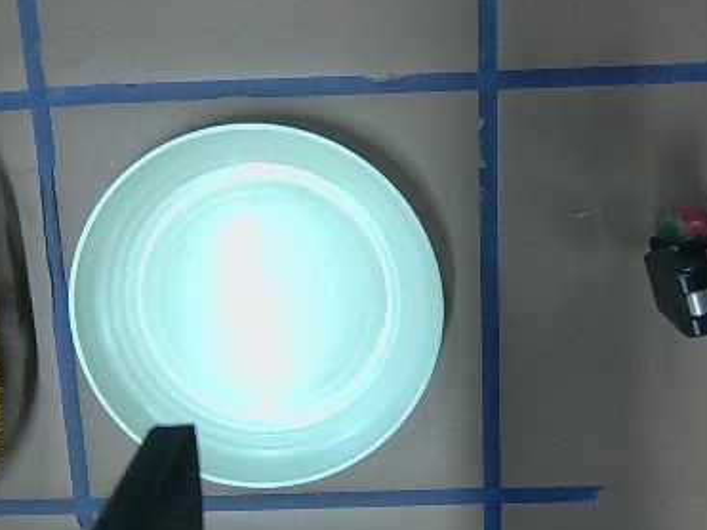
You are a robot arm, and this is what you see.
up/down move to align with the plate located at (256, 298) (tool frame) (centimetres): down 6.4
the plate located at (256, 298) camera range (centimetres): 48.5
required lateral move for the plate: left
